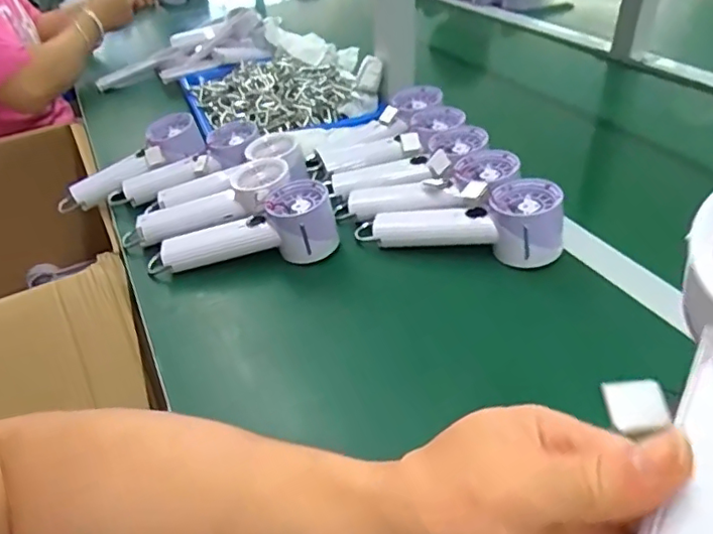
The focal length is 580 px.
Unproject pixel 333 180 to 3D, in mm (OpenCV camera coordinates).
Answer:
(-27, -99, 664)

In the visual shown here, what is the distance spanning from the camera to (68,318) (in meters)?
0.614

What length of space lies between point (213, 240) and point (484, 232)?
0.883 feet

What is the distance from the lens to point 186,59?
1.067 meters

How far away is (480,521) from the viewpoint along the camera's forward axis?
0.208 m

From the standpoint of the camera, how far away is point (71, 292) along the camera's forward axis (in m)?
0.603

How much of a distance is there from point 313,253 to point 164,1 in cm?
91.3

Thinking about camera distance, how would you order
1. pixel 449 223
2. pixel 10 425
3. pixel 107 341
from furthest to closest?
pixel 107 341
pixel 449 223
pixel 10 425

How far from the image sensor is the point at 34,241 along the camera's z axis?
102.4 centimetres

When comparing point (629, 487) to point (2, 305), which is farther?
point (2, 305)

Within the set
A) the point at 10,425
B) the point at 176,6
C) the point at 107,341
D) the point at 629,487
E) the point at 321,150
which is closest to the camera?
the point at 629,487

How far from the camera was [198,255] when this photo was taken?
582 millimetres

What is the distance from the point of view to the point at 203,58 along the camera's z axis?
1.070 metres

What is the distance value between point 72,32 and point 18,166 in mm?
307

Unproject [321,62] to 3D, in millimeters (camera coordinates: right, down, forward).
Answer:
(-54, -309, 876)

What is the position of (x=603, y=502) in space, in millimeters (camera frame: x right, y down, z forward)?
(78, 75, 192)

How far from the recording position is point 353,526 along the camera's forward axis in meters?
0.239

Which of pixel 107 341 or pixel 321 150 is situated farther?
pixel 321 150

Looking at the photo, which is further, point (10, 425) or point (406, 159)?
point (406, 159)

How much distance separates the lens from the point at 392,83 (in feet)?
2.710

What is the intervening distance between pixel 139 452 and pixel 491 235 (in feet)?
1.231

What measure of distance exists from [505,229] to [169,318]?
1.066 ft

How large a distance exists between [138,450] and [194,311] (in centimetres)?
23.9
